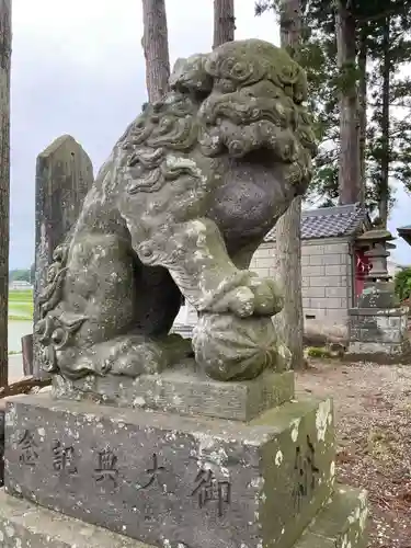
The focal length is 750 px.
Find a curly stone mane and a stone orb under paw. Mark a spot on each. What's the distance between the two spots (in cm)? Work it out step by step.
Curly stone mane: at (224, 115), depth: about 188.9 cm
Stone orb under paw: at (235, 345), depth: about 183.2 cm
Offset in the image plane: about 57.1 cm
Depth offset = 188.9 - 183.2 = 5.7 cm
Distance = sqrt(offset in the image plane^2 + depth offset^2) = sqrt(57.1^2 + 5.7^2) = 57.4 cm
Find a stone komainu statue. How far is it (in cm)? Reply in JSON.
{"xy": [184, 224], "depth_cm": 188.9}
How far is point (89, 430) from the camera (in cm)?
189.7
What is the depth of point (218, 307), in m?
1.841
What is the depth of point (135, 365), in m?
1.904
